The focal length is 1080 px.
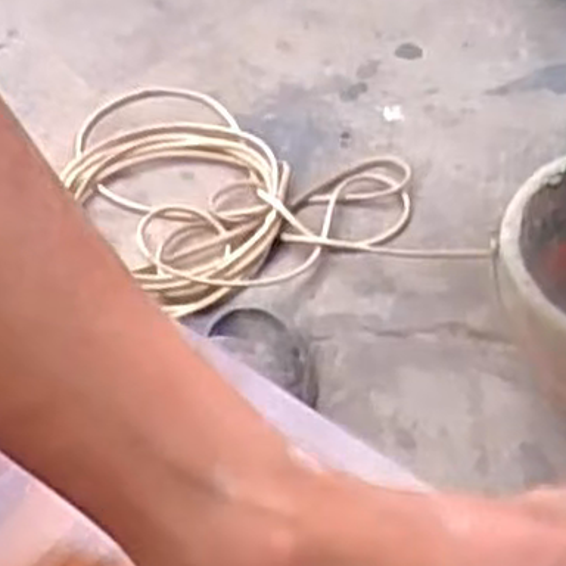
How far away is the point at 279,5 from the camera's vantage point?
1.42m

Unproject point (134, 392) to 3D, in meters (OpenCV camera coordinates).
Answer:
(-0.048, 0.036, 0.354)

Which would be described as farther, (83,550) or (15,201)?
(83,550)

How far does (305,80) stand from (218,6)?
22.1 cm

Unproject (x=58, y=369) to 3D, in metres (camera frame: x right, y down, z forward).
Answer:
(-0.071, 0.027, 0.344)

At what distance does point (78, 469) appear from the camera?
0.36 m

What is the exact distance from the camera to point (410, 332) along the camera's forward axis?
1066mm

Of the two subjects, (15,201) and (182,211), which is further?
(182,211)

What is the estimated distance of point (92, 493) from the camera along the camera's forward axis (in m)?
0.37

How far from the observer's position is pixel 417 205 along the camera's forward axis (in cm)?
118.6

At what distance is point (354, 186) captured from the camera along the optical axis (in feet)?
3.85

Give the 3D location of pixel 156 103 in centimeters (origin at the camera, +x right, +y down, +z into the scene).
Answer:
(-15.7, -22.3, 132.7)

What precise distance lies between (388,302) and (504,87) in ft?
1.13

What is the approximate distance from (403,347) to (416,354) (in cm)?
1.7

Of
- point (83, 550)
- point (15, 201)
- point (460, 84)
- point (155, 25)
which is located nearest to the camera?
point (15, 201)

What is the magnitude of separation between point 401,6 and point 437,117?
0.22 meters

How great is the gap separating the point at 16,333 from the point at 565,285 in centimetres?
79.7

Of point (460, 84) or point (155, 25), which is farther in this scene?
point (155, 25)

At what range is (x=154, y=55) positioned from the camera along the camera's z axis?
1.40 meters

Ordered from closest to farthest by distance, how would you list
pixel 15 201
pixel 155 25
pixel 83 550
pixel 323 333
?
pixel 15 201
pixel 83 550
pixel 323 333
pixel 155 25

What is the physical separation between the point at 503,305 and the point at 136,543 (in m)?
0.74

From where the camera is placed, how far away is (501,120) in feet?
4.03

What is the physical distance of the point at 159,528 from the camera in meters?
0.36
